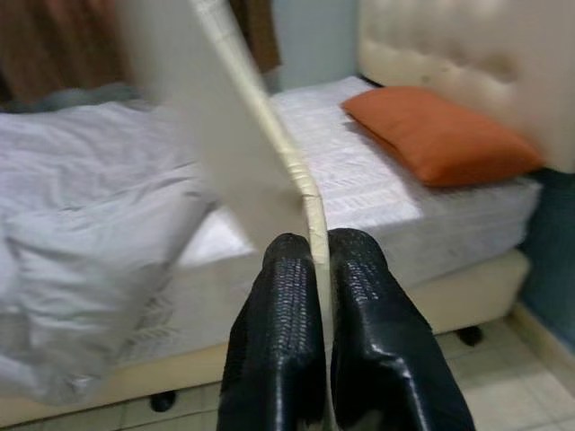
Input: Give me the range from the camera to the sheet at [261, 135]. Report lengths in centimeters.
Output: Its depth is about 10.4 centimetres.
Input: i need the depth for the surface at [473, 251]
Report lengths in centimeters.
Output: It's roughly 77.3 centimetres from the lens.
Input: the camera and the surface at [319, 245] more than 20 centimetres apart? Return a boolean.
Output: false
